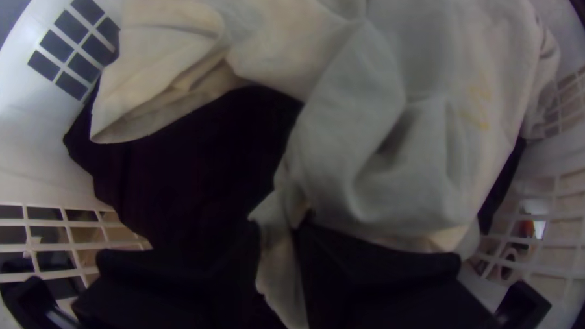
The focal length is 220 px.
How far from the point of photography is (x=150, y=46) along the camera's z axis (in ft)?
0.325

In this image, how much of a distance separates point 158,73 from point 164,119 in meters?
0.042

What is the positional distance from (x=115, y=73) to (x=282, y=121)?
11.9cm

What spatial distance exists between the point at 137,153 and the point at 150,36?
0.095 m

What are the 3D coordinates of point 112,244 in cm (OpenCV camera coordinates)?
(-15.5, 7.0, 13.8)

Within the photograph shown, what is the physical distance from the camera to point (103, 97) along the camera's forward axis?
4.19 inches

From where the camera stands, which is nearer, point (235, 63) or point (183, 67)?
point (183, 67)

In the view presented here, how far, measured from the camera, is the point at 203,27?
10.2 cm

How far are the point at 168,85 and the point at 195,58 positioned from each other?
21mm

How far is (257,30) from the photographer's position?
11.9 cm

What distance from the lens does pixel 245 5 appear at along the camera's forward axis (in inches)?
4.44

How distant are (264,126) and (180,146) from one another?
62 mm

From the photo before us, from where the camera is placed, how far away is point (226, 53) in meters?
0.117

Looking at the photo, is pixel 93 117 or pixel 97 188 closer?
pixel 93 117

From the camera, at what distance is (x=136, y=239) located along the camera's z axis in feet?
0.548

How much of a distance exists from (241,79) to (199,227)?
0.363 ft

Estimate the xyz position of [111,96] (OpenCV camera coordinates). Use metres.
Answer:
(-0.118, -0.046, 0.106)

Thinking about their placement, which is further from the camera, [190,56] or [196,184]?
[196,184]

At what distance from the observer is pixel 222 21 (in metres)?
0.101

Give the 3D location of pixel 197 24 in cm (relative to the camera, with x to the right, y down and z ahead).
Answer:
(-5.3, -8.1, 10.1)

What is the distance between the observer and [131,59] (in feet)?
0.327
